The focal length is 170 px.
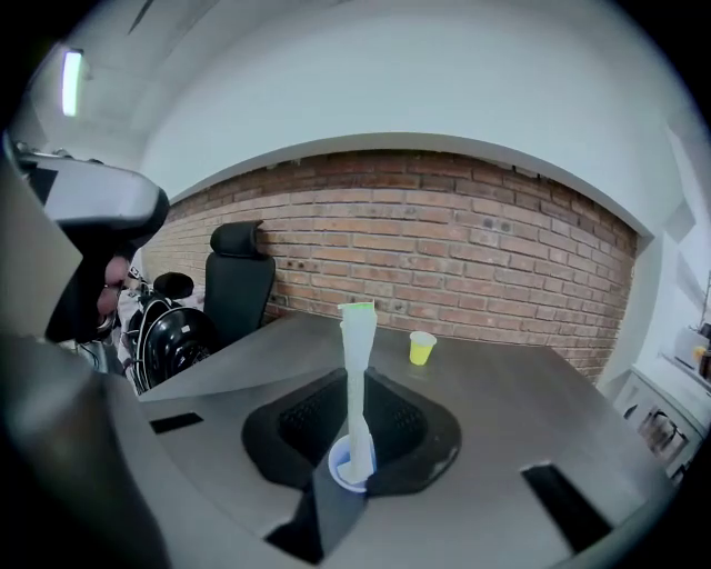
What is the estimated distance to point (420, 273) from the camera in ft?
1.83

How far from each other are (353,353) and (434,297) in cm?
53.1

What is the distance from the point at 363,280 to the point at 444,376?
15.93 inches

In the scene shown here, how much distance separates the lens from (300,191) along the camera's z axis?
625 millimetres

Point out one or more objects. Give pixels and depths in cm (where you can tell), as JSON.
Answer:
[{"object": "black office chair", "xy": [238, 291], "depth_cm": 62.3}, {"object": "white paper-wrapped straw", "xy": [359, 368], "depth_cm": 10.4}, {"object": "blue cup", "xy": [347, 467]}]

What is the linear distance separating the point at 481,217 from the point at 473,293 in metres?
0.27

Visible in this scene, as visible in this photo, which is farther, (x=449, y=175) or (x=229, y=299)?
(x=229, y=299)

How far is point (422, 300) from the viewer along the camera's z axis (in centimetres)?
56.9

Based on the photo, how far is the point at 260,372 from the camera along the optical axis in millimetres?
337

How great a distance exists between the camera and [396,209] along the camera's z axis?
1.776ft

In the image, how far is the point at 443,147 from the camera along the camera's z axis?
1.296 feet

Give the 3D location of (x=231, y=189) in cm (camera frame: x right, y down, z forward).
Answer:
(-68.3, -52.8, 72.8)

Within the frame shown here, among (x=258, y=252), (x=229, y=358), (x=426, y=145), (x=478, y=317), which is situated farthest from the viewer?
(x=258, y=252)

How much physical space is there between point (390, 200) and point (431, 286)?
33.0cm

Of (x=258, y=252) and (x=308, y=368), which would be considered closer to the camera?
(x=308, y=368)

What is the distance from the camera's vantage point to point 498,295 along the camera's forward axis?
49.0 centimetres

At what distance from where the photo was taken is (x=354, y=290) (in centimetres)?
63.4

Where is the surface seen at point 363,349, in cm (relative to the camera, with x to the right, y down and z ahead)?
(0.5, 4.2, 10.4)
